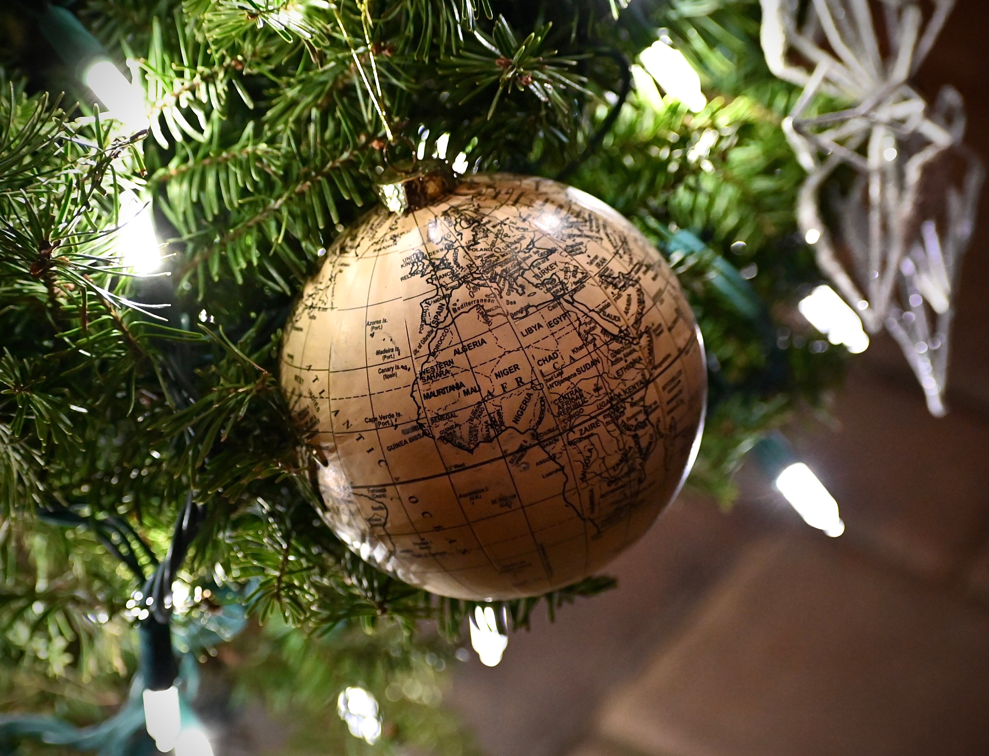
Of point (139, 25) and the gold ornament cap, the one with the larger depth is point (139, 25).
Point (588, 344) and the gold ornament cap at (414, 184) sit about 4 centimetres from each other.
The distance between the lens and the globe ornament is 22 centimetres.
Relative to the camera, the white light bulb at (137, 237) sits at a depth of 24 centimetres.
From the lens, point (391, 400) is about 22 centimetres away.
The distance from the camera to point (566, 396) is 22 centimetres.
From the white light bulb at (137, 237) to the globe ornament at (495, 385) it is 8 centimetres.
